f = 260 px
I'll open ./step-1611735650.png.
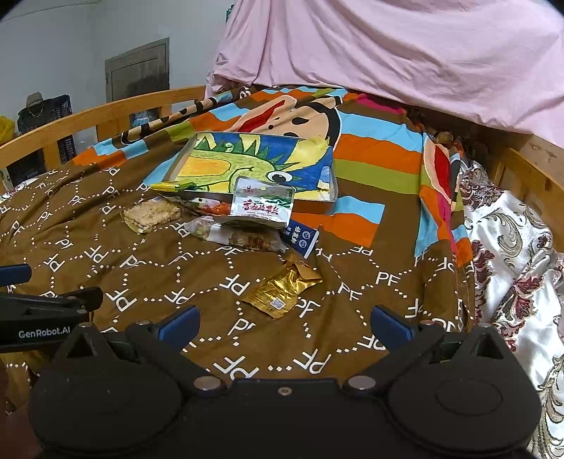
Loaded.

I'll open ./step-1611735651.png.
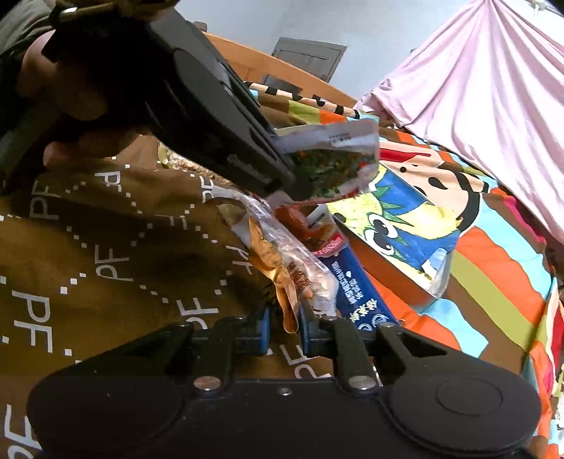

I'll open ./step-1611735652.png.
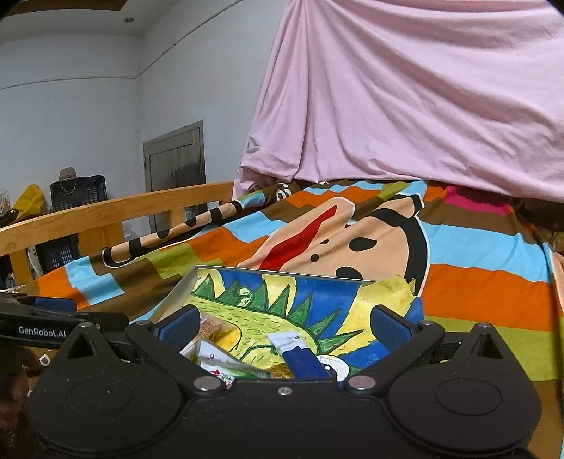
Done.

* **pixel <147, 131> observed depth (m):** 1.853
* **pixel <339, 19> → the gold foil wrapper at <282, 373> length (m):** 1.011
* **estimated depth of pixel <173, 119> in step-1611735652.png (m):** 1.583
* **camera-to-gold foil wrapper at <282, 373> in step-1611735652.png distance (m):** 0.277
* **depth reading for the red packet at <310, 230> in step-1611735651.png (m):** 0.282
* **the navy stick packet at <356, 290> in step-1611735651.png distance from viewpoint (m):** 0.227
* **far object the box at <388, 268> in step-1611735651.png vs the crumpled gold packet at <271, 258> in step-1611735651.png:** box
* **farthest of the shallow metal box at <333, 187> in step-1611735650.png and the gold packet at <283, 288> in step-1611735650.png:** shallow metal box
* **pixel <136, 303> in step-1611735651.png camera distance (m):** 0.141
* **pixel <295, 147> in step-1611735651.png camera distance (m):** 0.172
